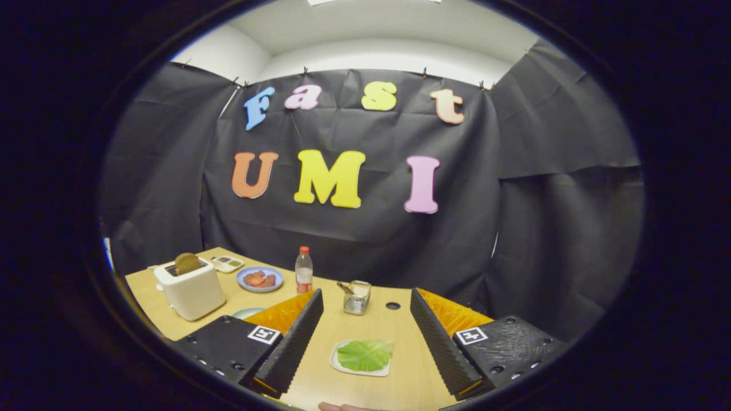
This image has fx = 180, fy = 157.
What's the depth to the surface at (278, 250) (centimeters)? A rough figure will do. 89
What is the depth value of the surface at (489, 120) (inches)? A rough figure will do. 31
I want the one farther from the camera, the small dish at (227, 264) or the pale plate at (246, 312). small dish
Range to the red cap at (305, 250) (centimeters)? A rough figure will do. 55
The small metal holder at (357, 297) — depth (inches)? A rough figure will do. 20
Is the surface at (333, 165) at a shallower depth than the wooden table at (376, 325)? no
